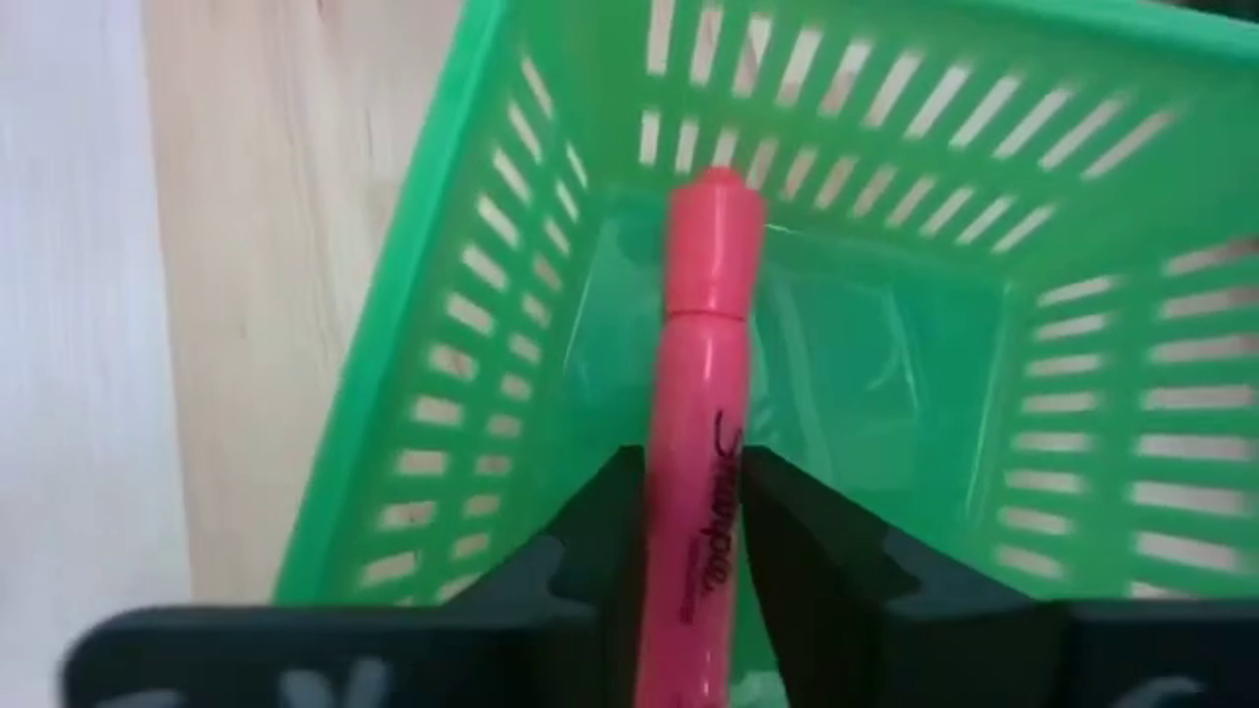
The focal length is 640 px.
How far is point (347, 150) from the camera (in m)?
0.137
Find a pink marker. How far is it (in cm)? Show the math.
Pixel: (709, 396)
Edges: (650, 435), (741, 442)
Apparent size = √((741 − 650)² + (442 − 435)²) = 91 px
True size ≈ 1.3 cm
Depth = focal length × true size / apparent size = 640 × 1.3 / 91 = 9.1 cm
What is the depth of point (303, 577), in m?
0.070
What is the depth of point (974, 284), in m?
0.130
